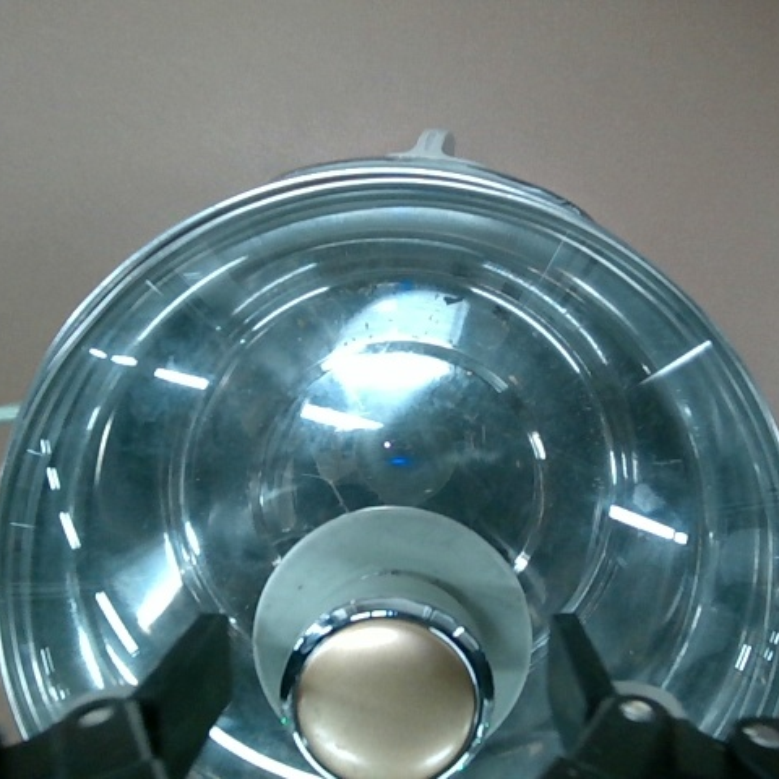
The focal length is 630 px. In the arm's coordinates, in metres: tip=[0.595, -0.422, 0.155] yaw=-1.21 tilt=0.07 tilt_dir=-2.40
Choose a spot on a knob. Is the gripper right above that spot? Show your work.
Knob: at (388, 697)
Going straight down, the gripper lands at: (389, 634)
Offset right in the picture ≈ 0.001 m
Offset up in the picture ≈ 0.005 m, after correcting for the viewing angle (in raw pixels, the point is below the landing spot)
Picture right, in the arm's axes = (cos(yaw), sin(yaw)) = (cos(-1.21), sin(-1.21)) = (0.353, -0.936)
Picture up, in the arm's axes = (-sin(yaw), cos(yaw)) = (0.936, 0.353)
Move = offset right * picture right + offset up * picture up = 0.001 * (0.353, -0.936) + 0.005 * (0.936, 0.353) = (0.005, 0.001) m
New position = tip + move = (0.595, -0.422) + (0.005, 0.001) = (0.600, -0.421) m
Distance to move = sqrt(0.005^2 + 0.001^2) = 0.005 m
Lined up (within 0.02 m)? 0.005 < 0.02, so yes
